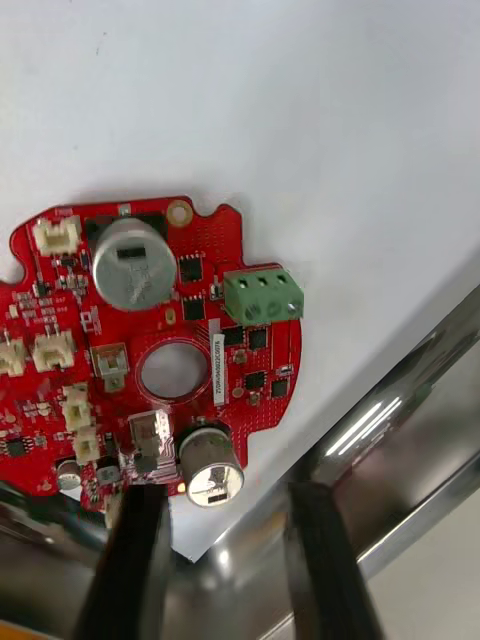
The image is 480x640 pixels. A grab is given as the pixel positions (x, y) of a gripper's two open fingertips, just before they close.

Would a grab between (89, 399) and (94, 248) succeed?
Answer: No

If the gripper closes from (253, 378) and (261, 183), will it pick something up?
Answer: Yes

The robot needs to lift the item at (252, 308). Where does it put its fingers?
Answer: [[255, 346], [256, 226]]

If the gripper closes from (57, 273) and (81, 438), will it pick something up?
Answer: No

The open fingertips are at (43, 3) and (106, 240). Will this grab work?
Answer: No

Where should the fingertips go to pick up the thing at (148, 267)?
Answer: [[42, 277], [212, 239]]

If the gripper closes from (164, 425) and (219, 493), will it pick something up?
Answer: Yes

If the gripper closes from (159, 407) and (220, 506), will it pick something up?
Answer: Yes

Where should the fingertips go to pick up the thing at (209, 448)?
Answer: [[123, 488], [278, 416]]

